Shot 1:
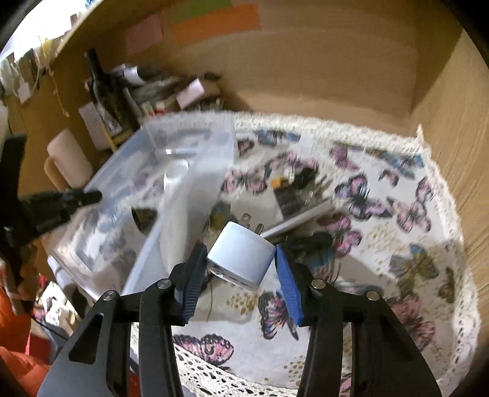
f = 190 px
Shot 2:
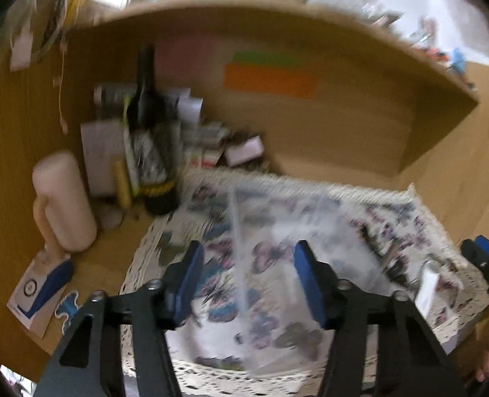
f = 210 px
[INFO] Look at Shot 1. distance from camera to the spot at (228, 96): 15.4 inches
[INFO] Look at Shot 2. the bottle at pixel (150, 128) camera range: 10.4 inches
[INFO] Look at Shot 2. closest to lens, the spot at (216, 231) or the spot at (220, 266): the spot at (220, 266)
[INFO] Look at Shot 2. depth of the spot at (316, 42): 11.8 inches
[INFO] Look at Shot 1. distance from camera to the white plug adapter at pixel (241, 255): 4.1 inches
